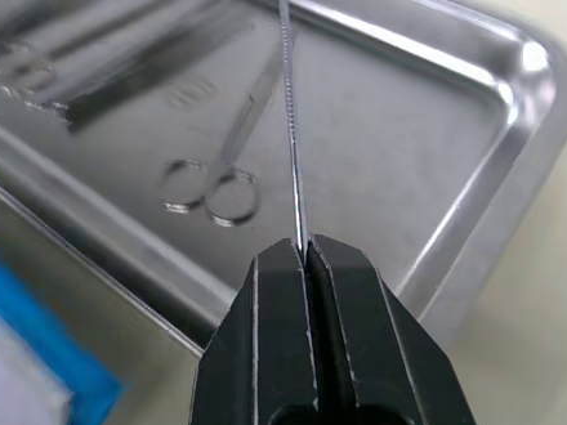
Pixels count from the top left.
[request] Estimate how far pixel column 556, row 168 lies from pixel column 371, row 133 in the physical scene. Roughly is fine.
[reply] 79 mm
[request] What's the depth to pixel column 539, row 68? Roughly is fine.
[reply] 230 mm
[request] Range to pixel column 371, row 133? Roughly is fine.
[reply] 231 mm
